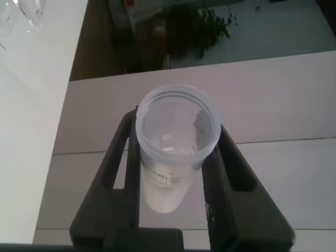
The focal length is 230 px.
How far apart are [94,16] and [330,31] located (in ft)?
10.64

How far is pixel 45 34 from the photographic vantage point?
360mm

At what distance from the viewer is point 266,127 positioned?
1.13 meters

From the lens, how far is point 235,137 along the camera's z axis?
115.3 centimetres

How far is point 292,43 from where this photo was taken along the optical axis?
3389 millimetres

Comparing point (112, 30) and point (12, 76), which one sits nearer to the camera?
point (12, 76)

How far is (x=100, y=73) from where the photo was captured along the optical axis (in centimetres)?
278.2

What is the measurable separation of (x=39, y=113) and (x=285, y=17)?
4195 mm

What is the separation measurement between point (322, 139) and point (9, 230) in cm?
127.1

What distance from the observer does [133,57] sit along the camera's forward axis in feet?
11.45

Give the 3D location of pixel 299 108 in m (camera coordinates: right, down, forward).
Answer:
(0.610, -0.083, 1.102)

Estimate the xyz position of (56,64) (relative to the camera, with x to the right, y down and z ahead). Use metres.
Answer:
(-0.197, -0.110, 0.388)

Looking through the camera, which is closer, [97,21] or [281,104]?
[281,104]

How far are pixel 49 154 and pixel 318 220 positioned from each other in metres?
1.11

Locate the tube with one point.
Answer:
(166, 185)

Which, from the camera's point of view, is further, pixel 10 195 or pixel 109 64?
pixel 109 64

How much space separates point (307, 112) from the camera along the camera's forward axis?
3.619 ft

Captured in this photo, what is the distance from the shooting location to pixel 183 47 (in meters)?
3.81
